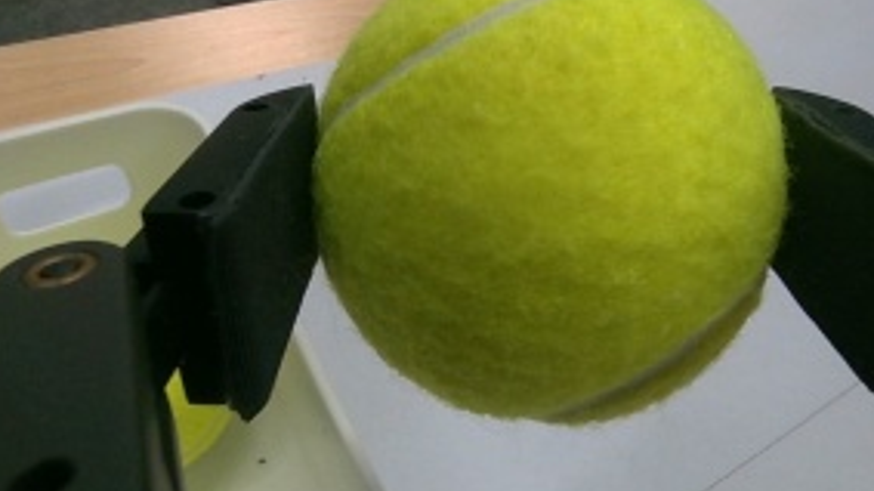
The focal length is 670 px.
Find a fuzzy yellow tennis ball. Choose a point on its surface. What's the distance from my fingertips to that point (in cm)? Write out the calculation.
Where the fingertips would meet: at (526, 162), depth ≈ 10.8 cm
Fuzzy yellow tennis ball: at (554, 177), depth ≈ 7.8 cm
Ahead = object depth - fingertip depth = 7.8 - 10.8 = -3.0 cm
Right of the fingertips ≈ 0.2 cm
Down from the fingertips ≈ 0.3 cm
Straight-line distance = sqrt(ahead^2 + right^2 + down^2) = sqrt((-3.0)^2 + 0.2^2 + 0.3^2) = 3.0 cm
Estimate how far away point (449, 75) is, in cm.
8.1
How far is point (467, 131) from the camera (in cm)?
8.0
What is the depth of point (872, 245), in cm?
8.5
